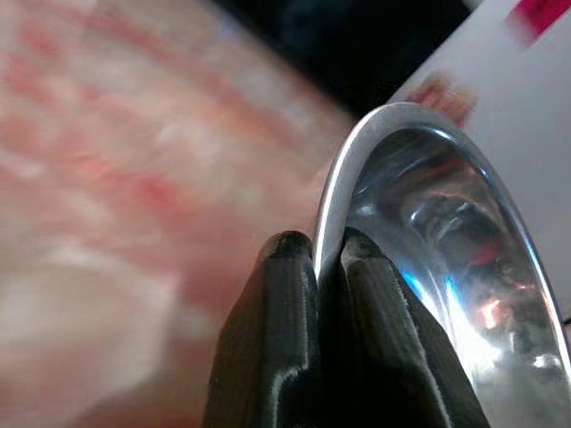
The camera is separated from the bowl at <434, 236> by 18.3 cm.
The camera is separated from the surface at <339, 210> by 8.9 cm.
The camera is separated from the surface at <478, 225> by 18.4 cm.
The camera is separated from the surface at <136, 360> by 13.7 cm.
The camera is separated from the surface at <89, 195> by 17.9 cm.
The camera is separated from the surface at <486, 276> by 19.0 cm.
